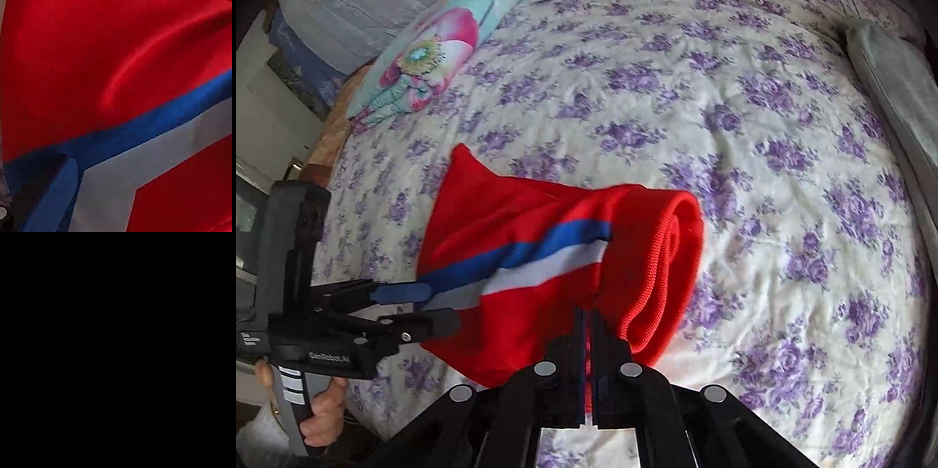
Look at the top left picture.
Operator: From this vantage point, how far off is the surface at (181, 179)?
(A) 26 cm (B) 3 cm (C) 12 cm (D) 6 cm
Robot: (C)
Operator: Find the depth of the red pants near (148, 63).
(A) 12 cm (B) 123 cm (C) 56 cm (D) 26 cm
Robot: (A)
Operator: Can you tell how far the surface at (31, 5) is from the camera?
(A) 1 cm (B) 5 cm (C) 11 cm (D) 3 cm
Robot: (C)
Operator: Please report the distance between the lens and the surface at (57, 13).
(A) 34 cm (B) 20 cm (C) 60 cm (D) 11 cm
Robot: (D)
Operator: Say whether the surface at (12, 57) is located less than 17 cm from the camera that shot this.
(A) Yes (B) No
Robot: (A)
